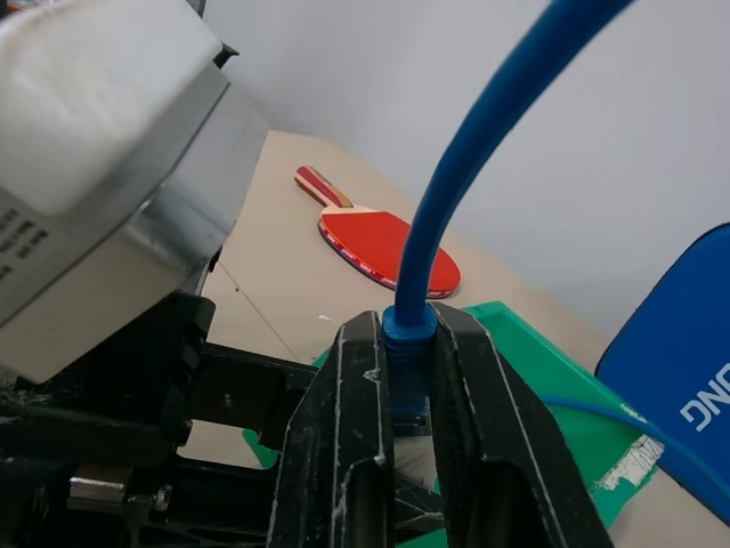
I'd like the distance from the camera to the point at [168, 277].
That's 6.5 centimeters.
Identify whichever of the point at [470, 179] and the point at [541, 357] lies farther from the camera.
The point at [541, 357] is more distant.
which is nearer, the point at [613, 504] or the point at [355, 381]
Pretty sure it's the point at [355, 381].
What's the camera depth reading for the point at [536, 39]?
Somewhere near 5.6 centimeters.
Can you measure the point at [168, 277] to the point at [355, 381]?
Roughly 3.2 centimeters.
